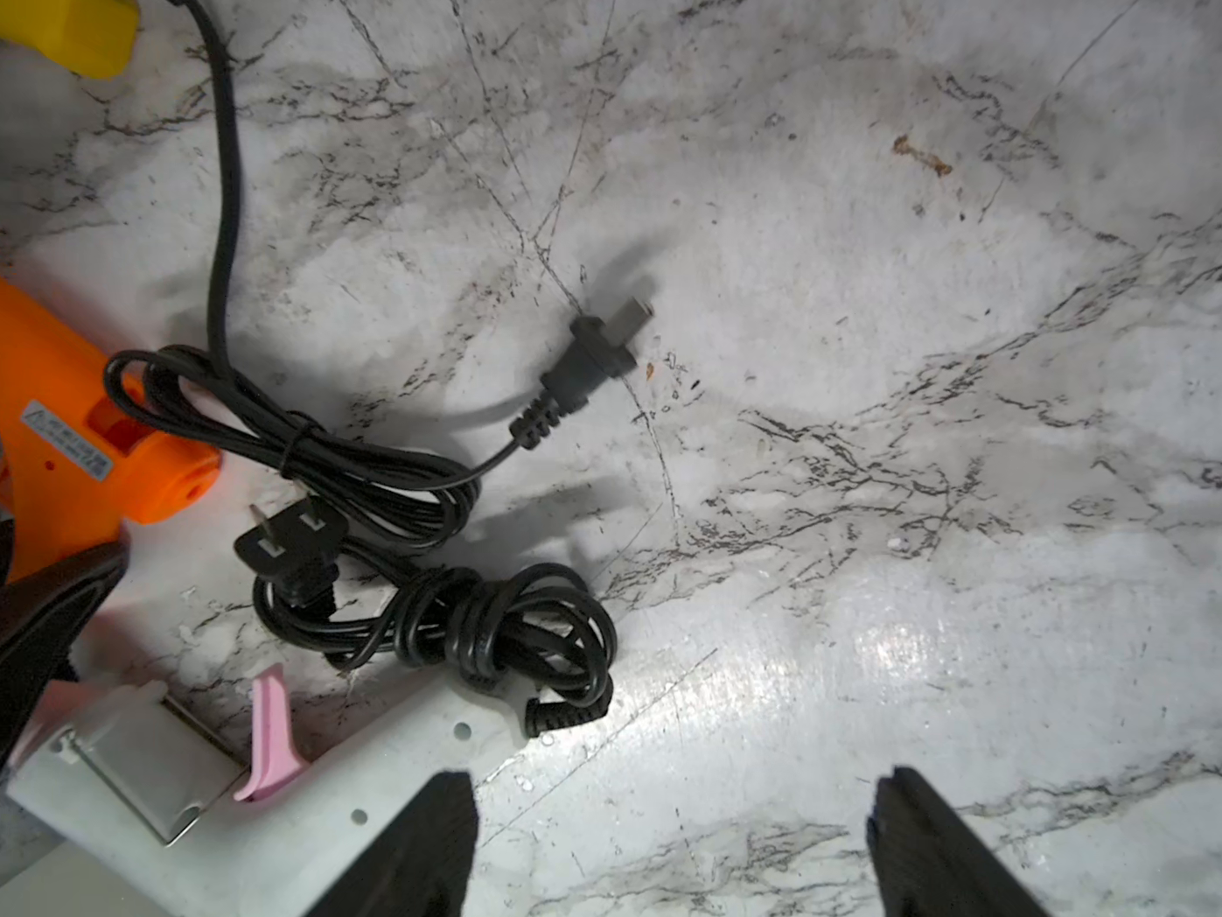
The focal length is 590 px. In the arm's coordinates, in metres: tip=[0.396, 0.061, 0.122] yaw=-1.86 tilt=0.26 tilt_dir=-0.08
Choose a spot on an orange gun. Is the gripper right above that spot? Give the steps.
Orange gun: pixel (38, 395)
Going straight down, the gripper lands at: (697, 566)
Gap right in the picture ≈ -0.202 m
Gap up in the picture ≈ 0.055 m
Picture right, in the arm's axes = (cos(yaw), sin(yaw)) = (cos(-1.86), sin(-1.86)) = (-0.285, -0.958)
Picture up, in the arm's axes = (-sin(yaw), cos(yaw)) = (0.958, -0.285)
Move = gap right × picture right + gap up × picture up = -0.202 × (-0.285, -0.958) + 0.055 × (0.958, -0.285) = (0.110, 0.178) m
New position = tip + move = (0.396, 0.061) + (0.110, 0.178) = (0.506, 0.239) m
Length of the move = √(0.110² + 0.178²) = 0.209 m
Lined up (within 0.02 m)? 0.209 ≥ 0.02, so no
